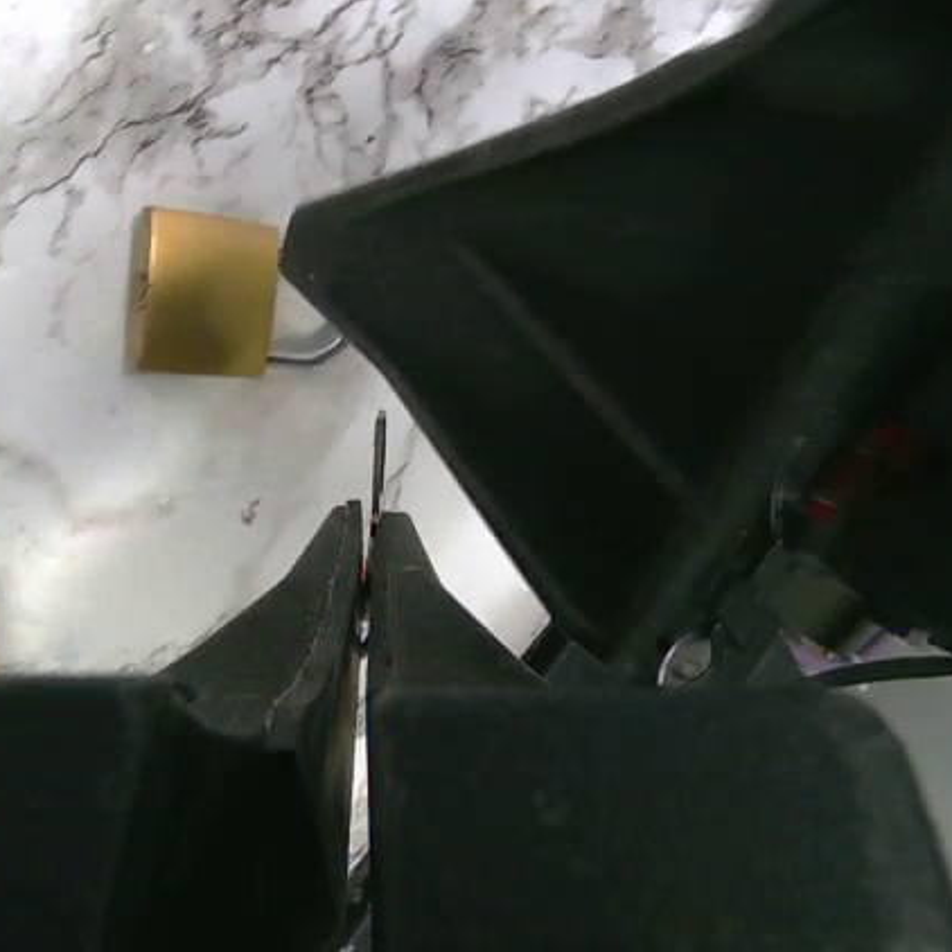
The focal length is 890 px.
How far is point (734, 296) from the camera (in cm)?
9.1
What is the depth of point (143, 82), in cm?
19.8
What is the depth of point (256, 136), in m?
0.21
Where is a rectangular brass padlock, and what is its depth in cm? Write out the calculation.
Pixel: (206, 269)
Edge pixels: (198, 372), (207, 214)
Size in the image = √((207 − 198)² + (372 − 214)²) = 158 px
Actual size ≈ 3.6 cm
Depth = focal length × actual size ÷ size in the image = 890 × 3.6 ÷ 158 = 20.3 cm
